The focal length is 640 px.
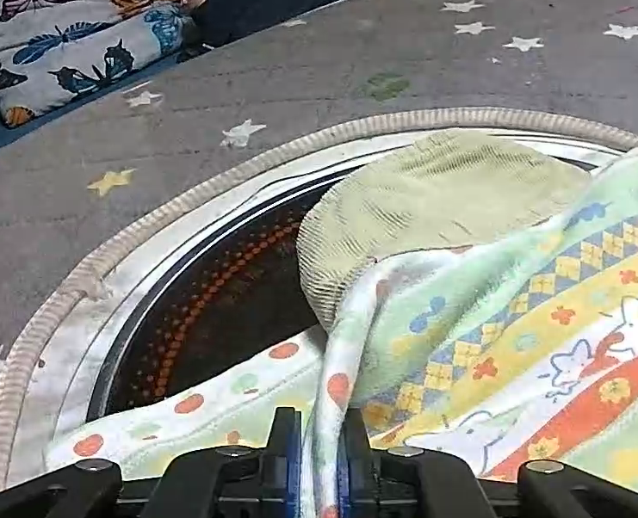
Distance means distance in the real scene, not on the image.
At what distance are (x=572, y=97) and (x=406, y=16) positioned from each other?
173mm

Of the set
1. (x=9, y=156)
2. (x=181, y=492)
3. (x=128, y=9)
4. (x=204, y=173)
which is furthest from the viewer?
(x=128, y=9)

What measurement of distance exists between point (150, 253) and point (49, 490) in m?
0.186

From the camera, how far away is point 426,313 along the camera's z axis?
171 millimetres

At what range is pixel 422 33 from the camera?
0.398 metres

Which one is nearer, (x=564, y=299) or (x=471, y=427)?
(x=471, y=427)

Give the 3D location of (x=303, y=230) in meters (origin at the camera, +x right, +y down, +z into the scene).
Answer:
(-0.005, -0.010, 0.227)

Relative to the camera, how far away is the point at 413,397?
15.8cm

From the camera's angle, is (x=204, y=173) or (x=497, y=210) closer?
(x=497, y=210)

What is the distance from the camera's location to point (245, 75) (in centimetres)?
39.8

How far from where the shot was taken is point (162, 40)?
145.6cm

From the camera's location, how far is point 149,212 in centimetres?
28.7

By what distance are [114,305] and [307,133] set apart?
13.2 centimetres

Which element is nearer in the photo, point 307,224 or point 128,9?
point 307,224

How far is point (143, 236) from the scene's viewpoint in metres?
0.273

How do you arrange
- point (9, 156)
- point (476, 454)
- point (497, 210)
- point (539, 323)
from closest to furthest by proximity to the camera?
point (476, 454)
point (539, 323)
point (497, 210)
point (9, 156)

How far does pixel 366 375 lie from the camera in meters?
0.159

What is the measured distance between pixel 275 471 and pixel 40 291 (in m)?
0.192

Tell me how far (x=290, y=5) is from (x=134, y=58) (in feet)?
1.299

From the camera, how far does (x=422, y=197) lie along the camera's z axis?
0.748 ft

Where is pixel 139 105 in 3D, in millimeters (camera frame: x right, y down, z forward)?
(-117, -100, 398)

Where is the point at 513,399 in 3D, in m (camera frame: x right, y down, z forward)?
(0.048, 0.035, 0.151)

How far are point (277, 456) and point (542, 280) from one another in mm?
101
